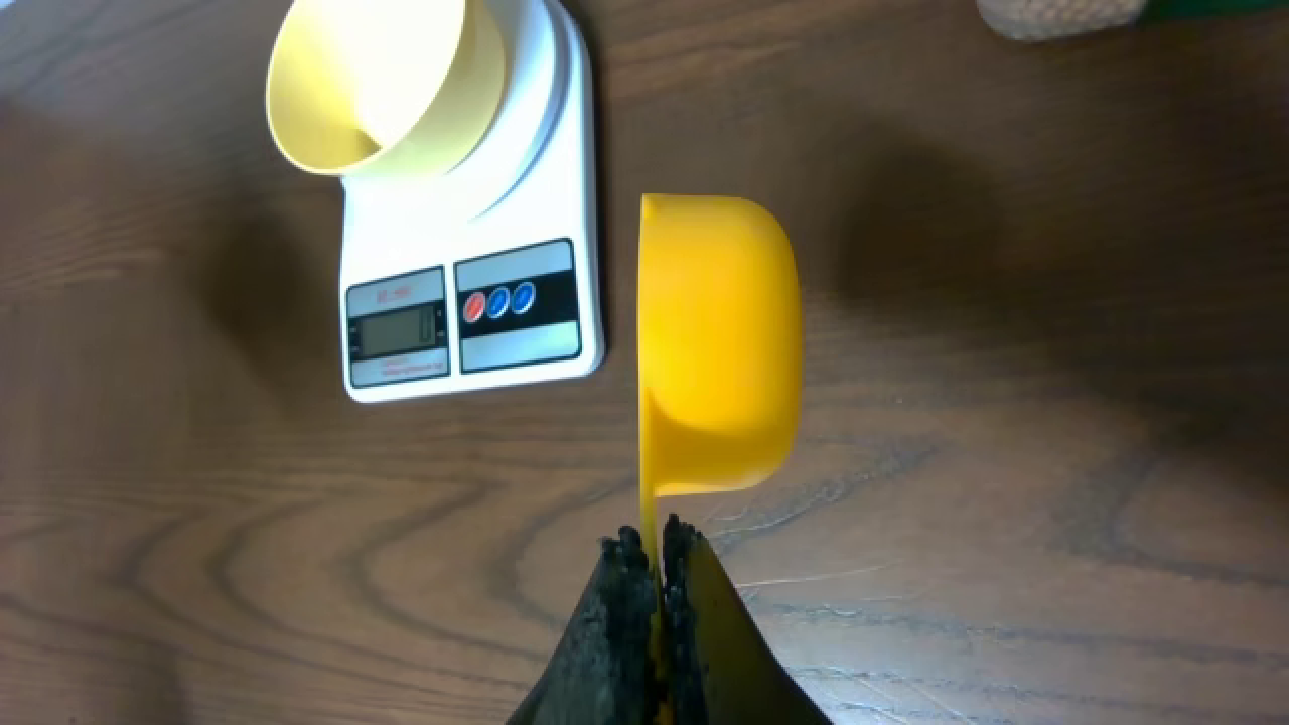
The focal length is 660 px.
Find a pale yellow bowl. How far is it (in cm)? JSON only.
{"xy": [387, 67], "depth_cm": 32.7}
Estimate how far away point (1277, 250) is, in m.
0.20
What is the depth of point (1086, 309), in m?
0.22
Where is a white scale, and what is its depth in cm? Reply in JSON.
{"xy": [468, 258], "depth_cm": 31.5}
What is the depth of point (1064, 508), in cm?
21.6
